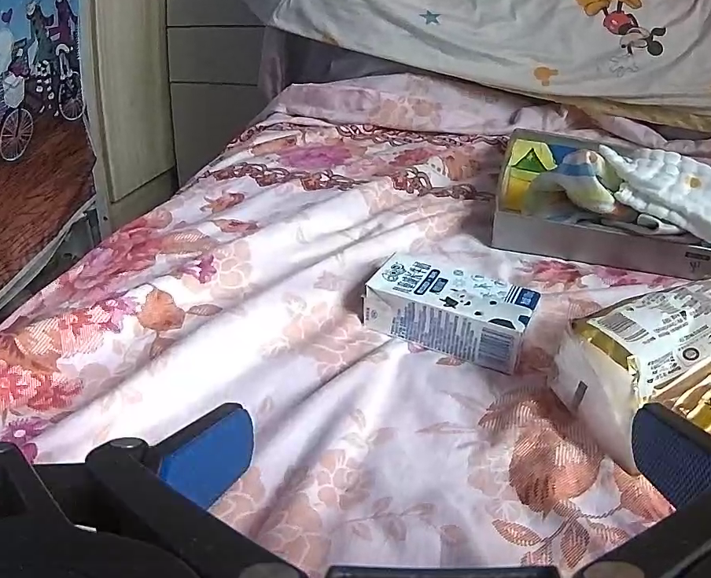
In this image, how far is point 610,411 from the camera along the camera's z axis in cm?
29.8

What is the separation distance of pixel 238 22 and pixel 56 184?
516 millimetres

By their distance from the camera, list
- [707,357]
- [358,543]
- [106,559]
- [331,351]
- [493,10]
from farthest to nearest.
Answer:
[493,10] > [331,351] > [707,357] > [358,543] > [106,559]

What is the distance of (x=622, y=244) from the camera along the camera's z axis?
0.47 meters

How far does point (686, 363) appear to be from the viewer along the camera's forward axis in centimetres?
31.3

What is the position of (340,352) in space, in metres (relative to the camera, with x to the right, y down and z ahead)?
(-0.010, 0.042, 0.393)

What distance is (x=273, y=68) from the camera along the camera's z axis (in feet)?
3.03

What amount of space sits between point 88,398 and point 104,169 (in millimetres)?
988

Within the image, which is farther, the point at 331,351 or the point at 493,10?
the point at 493,10

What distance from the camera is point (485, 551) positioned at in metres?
0.26

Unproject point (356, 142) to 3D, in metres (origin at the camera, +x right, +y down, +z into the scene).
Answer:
(-0.001, -0.186, 0.741)

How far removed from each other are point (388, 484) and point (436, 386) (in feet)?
0.28

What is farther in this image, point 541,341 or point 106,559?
point 541,341

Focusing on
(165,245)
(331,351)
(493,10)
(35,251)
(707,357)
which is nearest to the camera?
(707,357)

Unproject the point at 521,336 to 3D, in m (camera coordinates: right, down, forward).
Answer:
(0.105, 0.031, 0.367)

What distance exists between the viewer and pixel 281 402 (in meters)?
0.35

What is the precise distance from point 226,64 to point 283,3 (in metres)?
0.46

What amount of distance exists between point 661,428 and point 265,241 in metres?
0.40

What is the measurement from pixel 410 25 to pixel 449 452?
631mm

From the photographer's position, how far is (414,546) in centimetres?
26.7

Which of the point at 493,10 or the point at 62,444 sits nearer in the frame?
the point at 62,444

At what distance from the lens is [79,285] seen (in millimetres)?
449

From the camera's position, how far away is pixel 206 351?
365 millimetres
